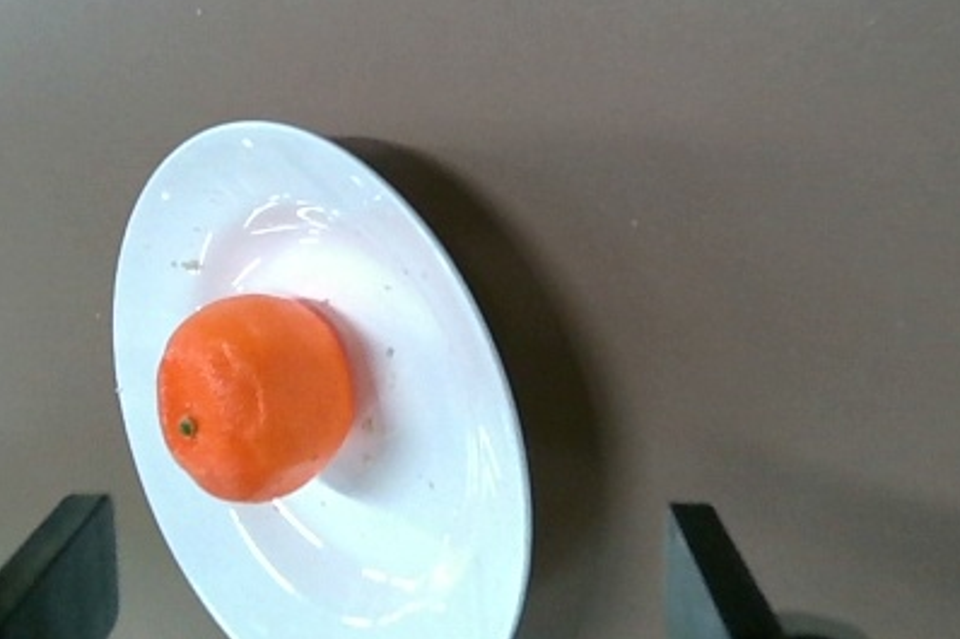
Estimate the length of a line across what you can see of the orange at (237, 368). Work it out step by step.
Actual size ≈ 7.3 cm
Endpoints: (187, 318), (330, 462)
Size in the image = √((330 - 187)² + (462 - 318)²) = 203 px
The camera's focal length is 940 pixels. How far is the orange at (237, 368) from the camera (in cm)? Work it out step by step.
Depth = focal length · actual size / size in the image = 940 · 7.3 / 203 = 33.8 cm
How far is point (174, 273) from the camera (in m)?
0.39
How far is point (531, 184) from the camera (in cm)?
29.6
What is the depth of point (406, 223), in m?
0.28
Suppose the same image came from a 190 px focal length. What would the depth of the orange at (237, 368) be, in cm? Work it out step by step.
Depth = focal length · actual size / size in the image = 190 · 7.3 / 203 = 6.8 cm
